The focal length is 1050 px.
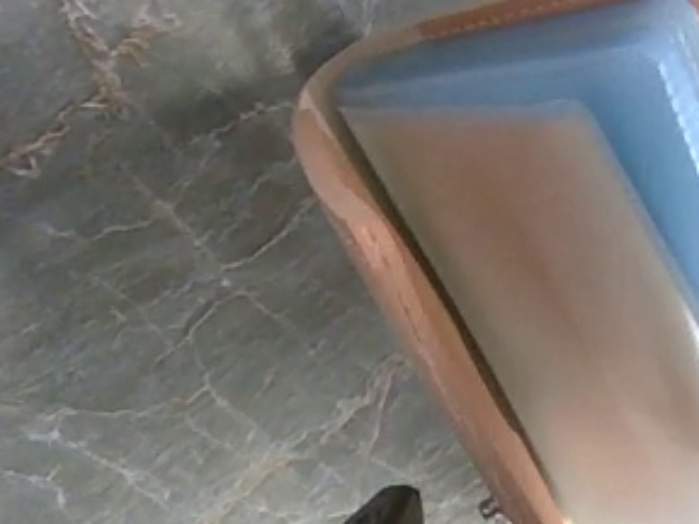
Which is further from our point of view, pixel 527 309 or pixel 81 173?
pixel 81 173

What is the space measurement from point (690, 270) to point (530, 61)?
0.104 feet

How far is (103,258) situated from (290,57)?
0.042 m

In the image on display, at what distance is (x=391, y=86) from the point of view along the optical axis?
14.4 cm

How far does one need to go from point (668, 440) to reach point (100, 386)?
8.9cm

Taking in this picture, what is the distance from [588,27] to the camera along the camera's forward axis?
4.91 inches

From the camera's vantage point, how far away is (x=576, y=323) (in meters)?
0.136

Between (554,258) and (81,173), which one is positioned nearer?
(554,258)

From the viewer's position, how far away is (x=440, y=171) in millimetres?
141

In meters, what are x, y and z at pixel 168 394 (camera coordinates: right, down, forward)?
(-0.028, 0.022, 0.177)

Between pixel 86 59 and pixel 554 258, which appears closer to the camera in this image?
pixel 554 258

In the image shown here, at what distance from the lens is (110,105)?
0.546ft

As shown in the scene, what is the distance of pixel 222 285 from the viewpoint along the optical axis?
0.176 m

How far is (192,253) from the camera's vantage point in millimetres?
174

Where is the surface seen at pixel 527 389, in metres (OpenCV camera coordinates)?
(0.026, 0.018, 0.148)

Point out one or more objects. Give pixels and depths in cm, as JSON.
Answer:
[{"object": "tan card", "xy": [554, 299], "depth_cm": 13.7}]

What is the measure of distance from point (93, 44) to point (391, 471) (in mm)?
85

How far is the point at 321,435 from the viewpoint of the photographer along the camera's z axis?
18.7 cm
